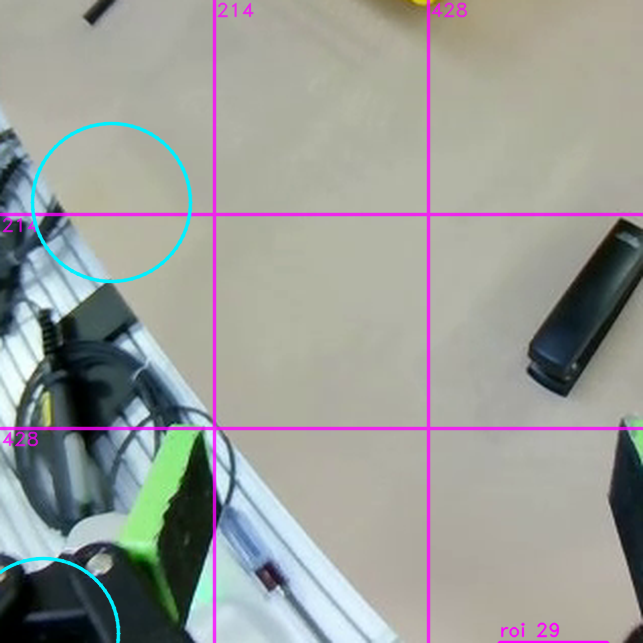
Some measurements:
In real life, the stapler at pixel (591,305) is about 117 millimetres long.
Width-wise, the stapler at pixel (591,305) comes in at 33 millimetres.
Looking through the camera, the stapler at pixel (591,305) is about 439 millimetres away.
